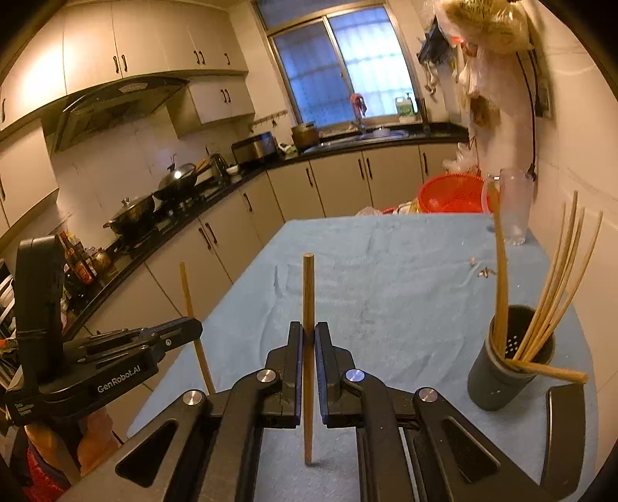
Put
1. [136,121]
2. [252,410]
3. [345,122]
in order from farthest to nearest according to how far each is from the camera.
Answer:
1. [345,122]
2. [136,121]
3. [252,410]

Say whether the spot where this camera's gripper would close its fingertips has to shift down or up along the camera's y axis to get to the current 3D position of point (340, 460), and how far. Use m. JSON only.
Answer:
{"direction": "down", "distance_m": 0.172}

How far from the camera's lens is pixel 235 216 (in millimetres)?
1384

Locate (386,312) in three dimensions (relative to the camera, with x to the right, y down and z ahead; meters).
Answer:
(0.129, 0.071, 0.346)

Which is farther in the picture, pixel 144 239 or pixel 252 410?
pixel 144 239

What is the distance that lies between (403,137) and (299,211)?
951mm

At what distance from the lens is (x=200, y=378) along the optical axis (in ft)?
1.082

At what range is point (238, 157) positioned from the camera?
64.70 inches

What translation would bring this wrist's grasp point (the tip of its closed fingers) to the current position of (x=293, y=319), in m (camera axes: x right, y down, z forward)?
(-0.018, 0.052, 0.261)

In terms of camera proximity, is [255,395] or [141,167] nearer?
[255,395]

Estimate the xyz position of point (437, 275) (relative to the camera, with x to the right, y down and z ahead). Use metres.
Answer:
(0.237, 0.016, 0.371)

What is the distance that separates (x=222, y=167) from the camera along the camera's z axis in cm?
174.6

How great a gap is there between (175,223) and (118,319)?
1.747 ft

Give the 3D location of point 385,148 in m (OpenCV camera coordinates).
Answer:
(0.505, -0.726, 1.270)

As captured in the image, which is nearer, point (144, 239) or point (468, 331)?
point (468, 331)

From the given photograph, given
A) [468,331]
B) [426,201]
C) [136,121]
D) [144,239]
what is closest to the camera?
[468,331]

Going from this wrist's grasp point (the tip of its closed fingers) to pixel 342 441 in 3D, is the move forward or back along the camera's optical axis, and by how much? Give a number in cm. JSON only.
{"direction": "forward", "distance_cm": 7.9}

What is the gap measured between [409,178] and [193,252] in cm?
134.1

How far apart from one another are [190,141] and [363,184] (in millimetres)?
1413

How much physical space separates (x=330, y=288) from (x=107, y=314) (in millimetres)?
869

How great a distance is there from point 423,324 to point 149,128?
1.905 meters

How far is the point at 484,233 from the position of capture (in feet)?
1.367

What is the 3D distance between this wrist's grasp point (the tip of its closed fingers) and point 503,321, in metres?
0.193

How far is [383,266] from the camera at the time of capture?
43.8 centimetres

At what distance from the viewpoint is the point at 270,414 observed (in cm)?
6.2

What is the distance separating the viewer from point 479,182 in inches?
27.84

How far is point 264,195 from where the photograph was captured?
164.9 cm
